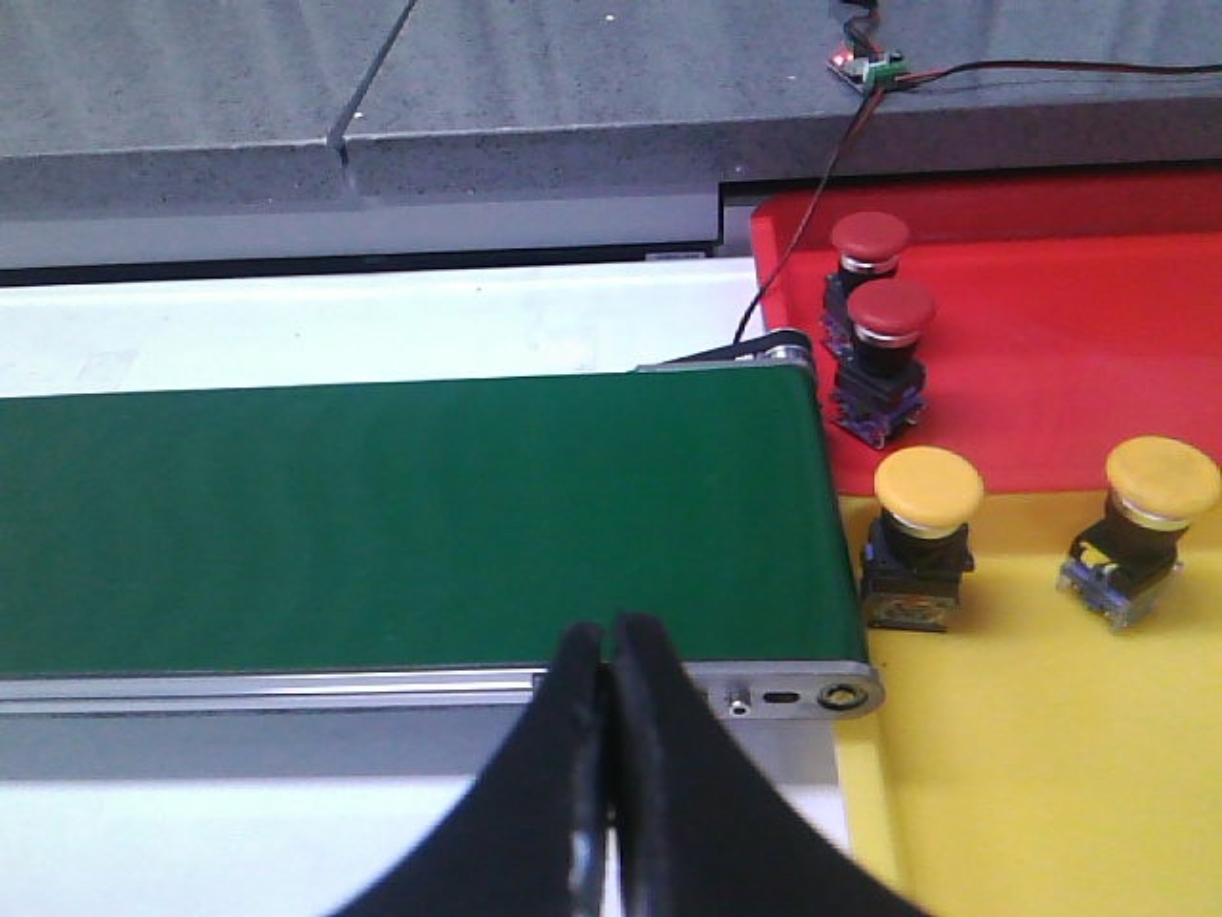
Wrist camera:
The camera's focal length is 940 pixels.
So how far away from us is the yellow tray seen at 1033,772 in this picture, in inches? 13.3 inches
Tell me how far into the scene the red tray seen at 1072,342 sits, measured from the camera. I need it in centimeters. 50.2 centimeters
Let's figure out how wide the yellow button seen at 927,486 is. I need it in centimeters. 3.7 centimeters
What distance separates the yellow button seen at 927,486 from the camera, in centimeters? 34.0 centimeters
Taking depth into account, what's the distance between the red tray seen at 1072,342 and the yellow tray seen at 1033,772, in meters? 0.254 meters
